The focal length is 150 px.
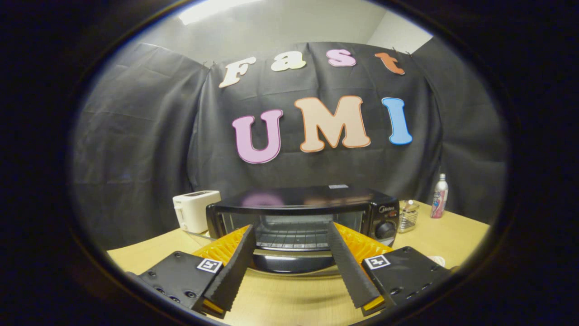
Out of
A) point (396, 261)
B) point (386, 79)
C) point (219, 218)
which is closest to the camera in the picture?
point (396, 261)

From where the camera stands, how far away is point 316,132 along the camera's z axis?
0.674 meters

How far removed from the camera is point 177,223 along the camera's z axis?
0.635 metres

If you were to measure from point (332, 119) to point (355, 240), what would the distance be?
0.663 m

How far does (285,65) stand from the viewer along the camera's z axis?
2.362ft

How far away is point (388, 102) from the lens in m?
0.608

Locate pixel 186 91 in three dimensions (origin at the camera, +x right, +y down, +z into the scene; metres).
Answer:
(-0.773, -0.642, 0.712)

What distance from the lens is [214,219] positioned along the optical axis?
0.727 ft

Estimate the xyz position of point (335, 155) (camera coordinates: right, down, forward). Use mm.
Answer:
(200, -75, 672)

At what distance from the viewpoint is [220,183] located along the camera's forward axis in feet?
2.546

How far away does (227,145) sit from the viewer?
30.14 inches

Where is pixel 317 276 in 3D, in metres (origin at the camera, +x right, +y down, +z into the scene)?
(0.048, 0.244, 0.215)

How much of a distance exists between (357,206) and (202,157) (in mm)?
872

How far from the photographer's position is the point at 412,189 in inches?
24.16

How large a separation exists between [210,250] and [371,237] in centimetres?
23.2

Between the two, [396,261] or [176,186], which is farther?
[176,186]

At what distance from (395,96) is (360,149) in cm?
45.8

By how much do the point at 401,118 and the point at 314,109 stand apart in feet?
1.614

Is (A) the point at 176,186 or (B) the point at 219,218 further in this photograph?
(A) the point at 176,186

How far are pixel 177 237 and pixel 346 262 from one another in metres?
0.596

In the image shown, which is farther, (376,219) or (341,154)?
(341,154)

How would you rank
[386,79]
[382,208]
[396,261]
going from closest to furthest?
[396,261]
[382,208]
[386,79]

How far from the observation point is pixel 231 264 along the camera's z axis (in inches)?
2.79
